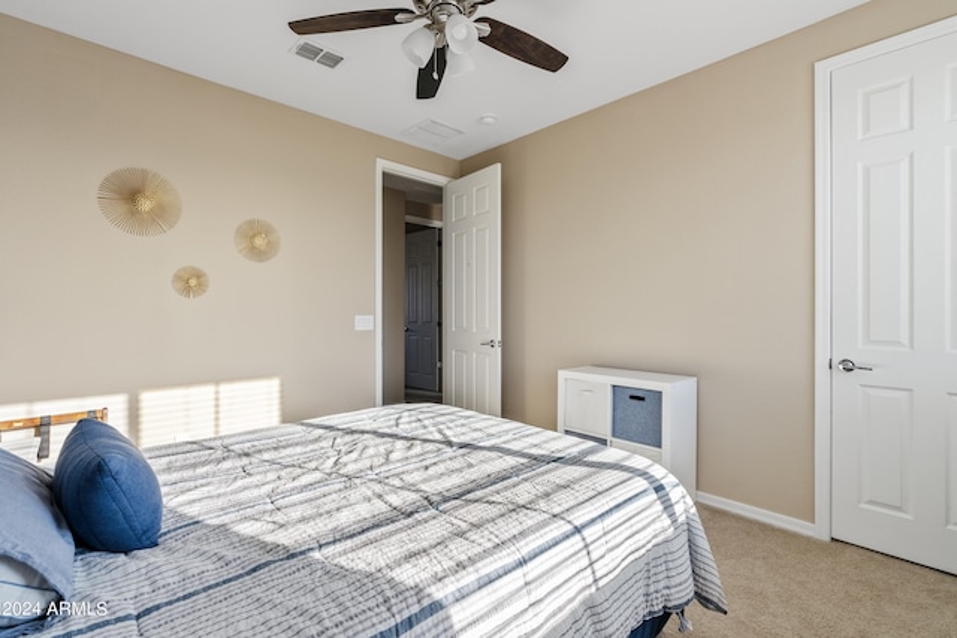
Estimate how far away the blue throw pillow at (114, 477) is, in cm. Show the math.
Edge pixels: (105, 422), (105, 551)
True span ~ 28.2 cm
Apparent span = 551 - 422 = 129 px
Focal length ~ 460 px
Distance = focal length * true span / apparent span = 460 * 28.2 / 129 = 100.6 cm
